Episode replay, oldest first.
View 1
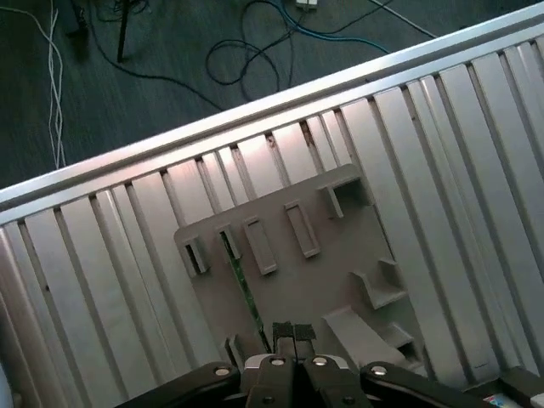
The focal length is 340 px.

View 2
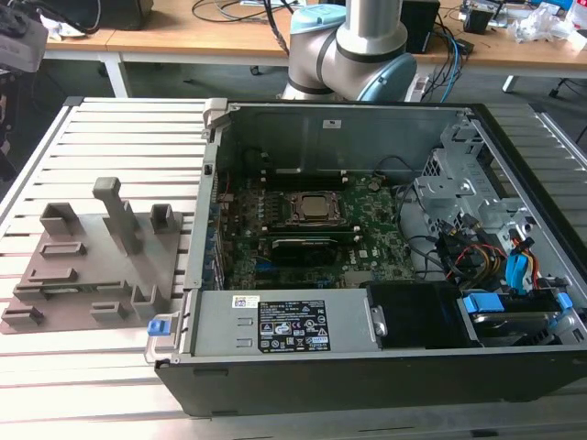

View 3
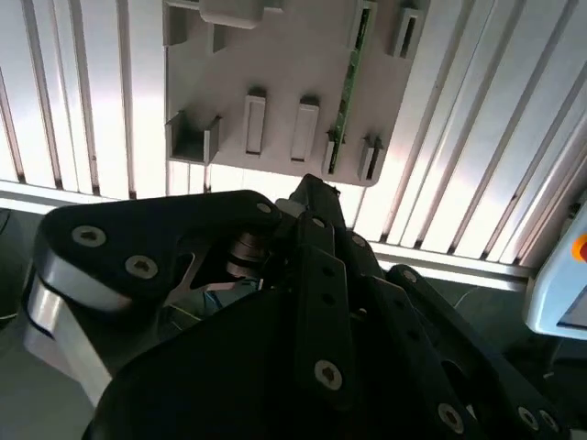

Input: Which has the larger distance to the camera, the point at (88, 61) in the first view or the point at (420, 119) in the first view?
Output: the point at (88, 61) in the first view
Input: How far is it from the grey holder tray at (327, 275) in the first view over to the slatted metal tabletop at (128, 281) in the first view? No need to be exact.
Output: 0.21 m
